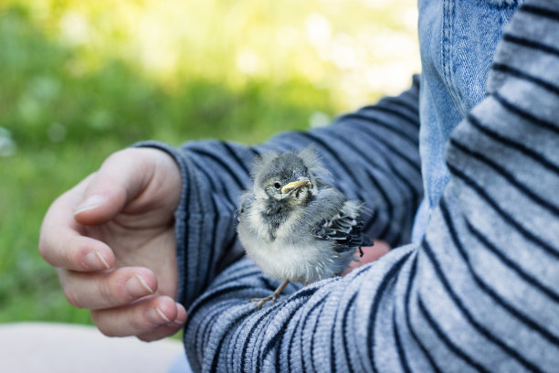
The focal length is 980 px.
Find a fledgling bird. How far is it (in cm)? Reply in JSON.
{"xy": [297, 222], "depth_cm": 50.2}
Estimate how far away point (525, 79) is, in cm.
34.9
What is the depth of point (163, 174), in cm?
52.8
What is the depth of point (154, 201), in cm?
52.9
